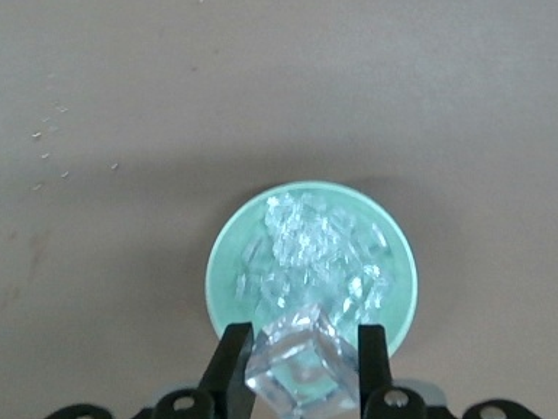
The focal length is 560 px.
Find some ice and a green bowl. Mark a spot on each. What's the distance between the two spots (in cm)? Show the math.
Ice: pixel (300, 371), depth: about 18.1 cm
Green bowl: pixel (397, 313), depth: about 37.0 cm
Gap across the image: about 6.2 cm
Depth gap = 37.0 - 18.1 = 18.9 cm
Total distance = sqrt(gap across the image^2 + depth gap^2) = sqrt(6.2^2 + 18.9^2) = 19.9 cm
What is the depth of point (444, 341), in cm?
41.2
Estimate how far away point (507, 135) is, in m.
0.401
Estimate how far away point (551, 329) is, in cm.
41.1
